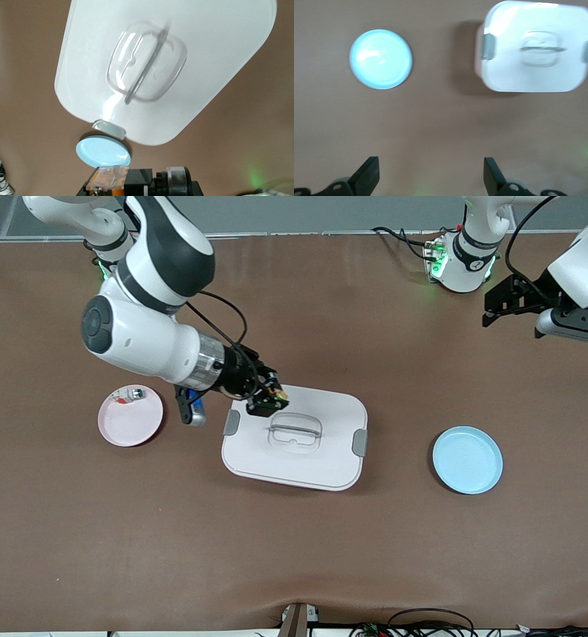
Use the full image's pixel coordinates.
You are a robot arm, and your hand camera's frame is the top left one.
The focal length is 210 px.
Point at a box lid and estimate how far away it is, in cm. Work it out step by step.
Location: (197, 74)
Endpoints: (58, 63), (245, 63)
Size in pixels = 245 - 58 = 187 px
Actual size ≈ 27.9 cm
Distance = focal length * actual size / size in pixels = 210 * 27.9 / 187 = 31.3 cm
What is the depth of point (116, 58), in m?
0.31
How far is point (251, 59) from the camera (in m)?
0.44
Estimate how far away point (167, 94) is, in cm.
34.0
